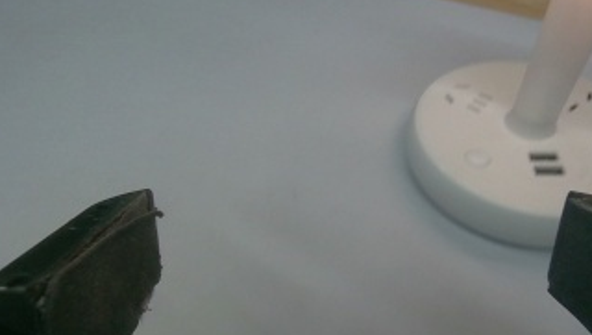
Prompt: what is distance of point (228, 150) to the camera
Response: Around 0.252 m.

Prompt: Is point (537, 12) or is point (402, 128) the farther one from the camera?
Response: Point (537, 12) is further.

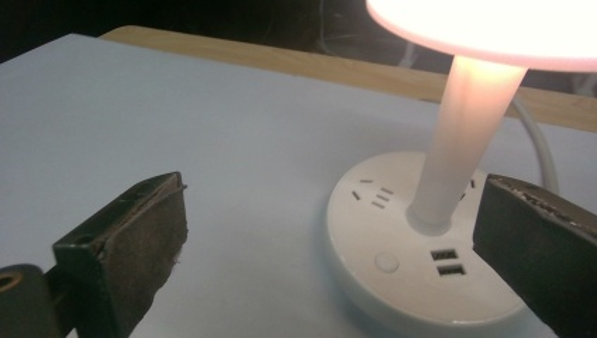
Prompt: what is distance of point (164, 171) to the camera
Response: Around 0.257 m.

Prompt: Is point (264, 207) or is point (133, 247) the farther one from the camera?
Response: Point (264, 207) is further.

